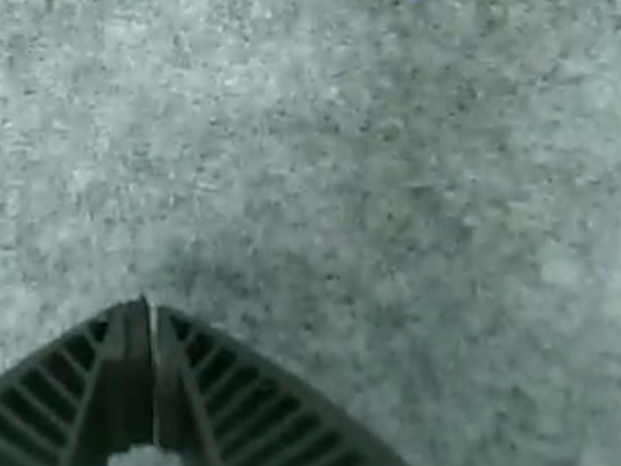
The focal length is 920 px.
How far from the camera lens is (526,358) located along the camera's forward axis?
155 mm

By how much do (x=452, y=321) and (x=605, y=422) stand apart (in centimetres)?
2.7

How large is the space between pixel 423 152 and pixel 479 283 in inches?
0.94

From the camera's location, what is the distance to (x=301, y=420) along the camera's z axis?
107 mm

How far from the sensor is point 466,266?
158 millimetres

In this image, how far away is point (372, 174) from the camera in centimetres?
16.0

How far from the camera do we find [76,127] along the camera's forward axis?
0.519 ft

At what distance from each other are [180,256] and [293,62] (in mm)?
40

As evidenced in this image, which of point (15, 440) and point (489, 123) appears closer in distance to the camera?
point (15, 440)

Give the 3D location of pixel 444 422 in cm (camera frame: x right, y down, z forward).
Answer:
(2.1, 3.0, 15.2)

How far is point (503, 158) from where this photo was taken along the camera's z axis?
6.38 inches

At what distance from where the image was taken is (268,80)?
16.3cm

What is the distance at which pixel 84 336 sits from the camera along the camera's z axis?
0.12m

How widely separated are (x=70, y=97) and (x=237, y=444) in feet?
0.27

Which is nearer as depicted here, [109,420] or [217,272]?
[109,420]

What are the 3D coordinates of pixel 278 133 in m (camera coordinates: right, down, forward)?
(-0.005, -0.017, 0.161)

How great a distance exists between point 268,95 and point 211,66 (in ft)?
0.04

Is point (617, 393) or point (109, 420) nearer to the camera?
point (109, 420)

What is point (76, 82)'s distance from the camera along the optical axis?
160 mm

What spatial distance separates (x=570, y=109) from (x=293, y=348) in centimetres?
6.4

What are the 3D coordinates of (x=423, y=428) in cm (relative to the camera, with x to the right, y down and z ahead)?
(1.8, 3.1, 15.1)
